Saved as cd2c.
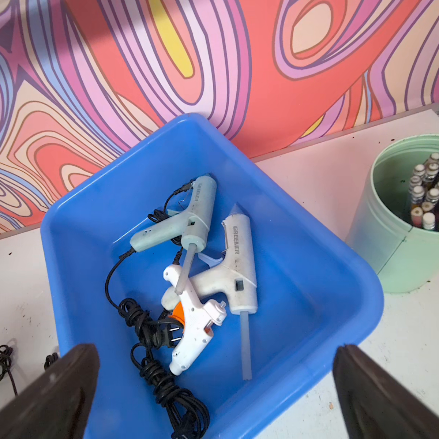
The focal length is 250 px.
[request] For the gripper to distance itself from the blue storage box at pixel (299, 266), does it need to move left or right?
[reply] Left
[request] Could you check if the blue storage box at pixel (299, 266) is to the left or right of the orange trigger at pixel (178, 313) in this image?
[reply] Right
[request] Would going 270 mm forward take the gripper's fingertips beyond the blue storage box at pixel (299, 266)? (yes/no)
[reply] Yes
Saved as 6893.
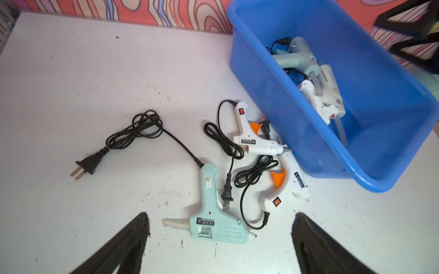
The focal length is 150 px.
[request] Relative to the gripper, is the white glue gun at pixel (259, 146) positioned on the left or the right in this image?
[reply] Right
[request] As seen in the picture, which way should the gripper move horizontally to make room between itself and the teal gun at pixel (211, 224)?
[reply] Right
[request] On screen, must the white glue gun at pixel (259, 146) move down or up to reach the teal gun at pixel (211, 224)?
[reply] Down
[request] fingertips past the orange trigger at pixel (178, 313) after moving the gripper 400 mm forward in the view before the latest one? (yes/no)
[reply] Yes
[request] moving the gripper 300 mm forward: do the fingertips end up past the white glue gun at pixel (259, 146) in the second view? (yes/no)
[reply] Yes
